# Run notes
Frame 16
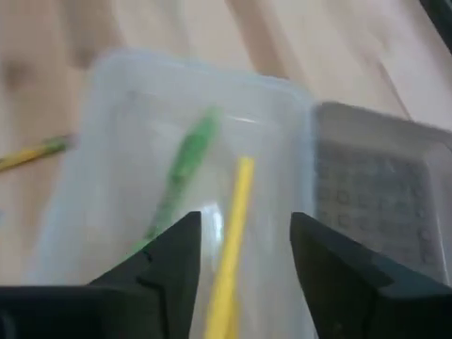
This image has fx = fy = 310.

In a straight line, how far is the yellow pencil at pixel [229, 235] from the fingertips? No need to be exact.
0.08 m from the fingertips.
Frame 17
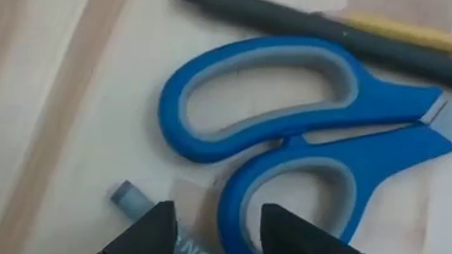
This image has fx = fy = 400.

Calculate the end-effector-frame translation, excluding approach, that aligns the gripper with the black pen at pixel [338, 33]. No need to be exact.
Slide 0.04 m right and 0.05 m up.
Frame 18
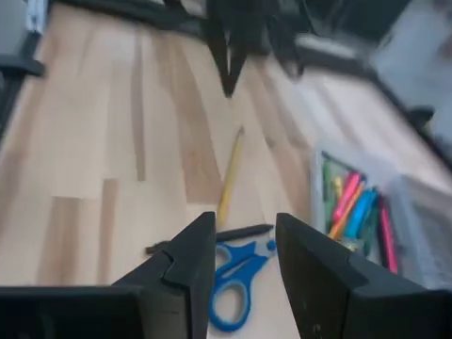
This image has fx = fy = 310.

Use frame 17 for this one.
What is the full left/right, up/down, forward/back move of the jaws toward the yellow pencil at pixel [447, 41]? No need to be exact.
About 0.09 m right, 0.04 m up and 0.05 m forward.
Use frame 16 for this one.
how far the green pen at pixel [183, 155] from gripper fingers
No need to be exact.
approx 0.10 m
